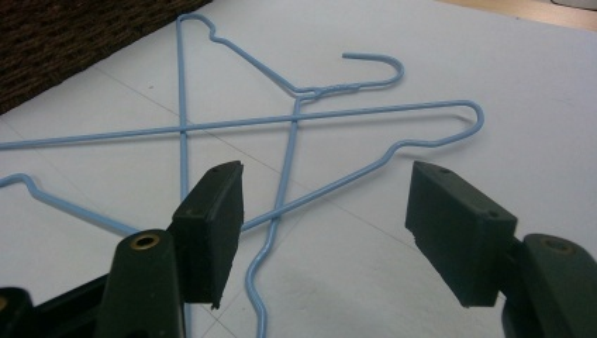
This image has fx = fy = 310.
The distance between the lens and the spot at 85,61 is 31 centimetres.
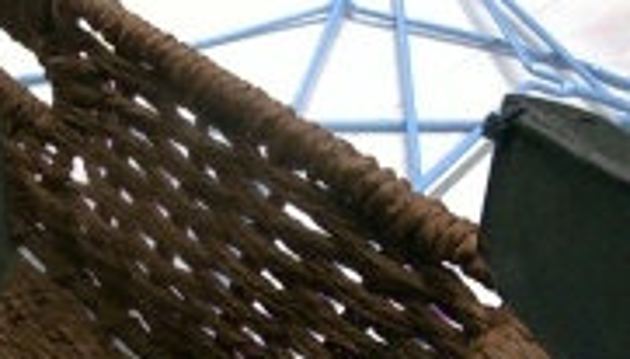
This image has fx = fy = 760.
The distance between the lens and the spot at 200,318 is 21 centimetres.
